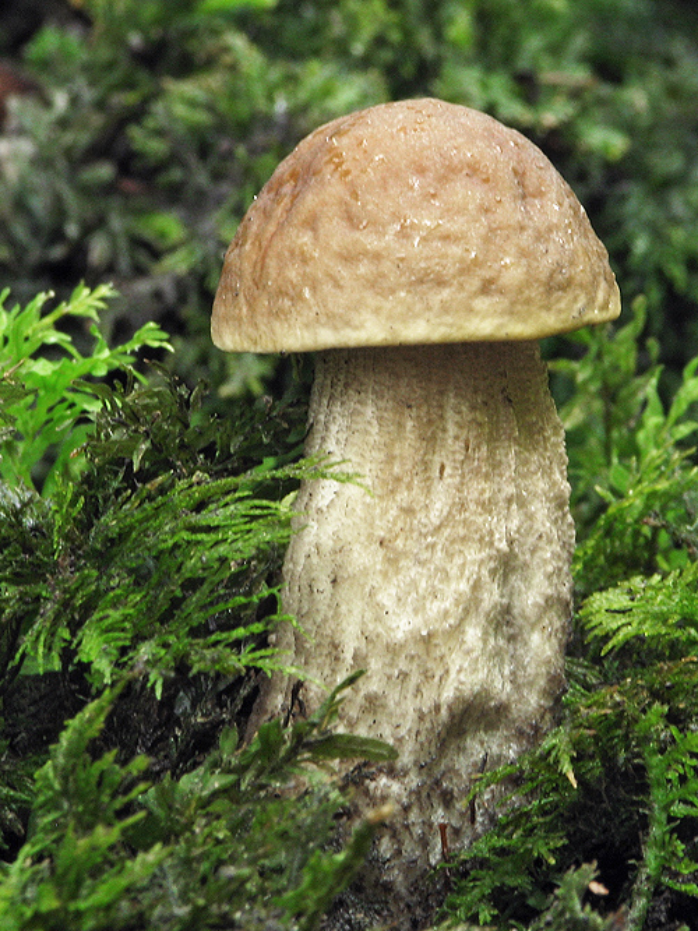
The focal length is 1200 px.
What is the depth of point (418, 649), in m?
0.164
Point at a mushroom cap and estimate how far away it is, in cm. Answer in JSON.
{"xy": [412, 240], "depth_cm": 14.8}
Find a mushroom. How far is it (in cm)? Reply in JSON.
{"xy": [425, 434], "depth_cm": 16.4}
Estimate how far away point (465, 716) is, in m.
0.166
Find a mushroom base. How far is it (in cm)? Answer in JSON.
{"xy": [434, 572], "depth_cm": 16.4}
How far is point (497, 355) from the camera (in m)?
0.165
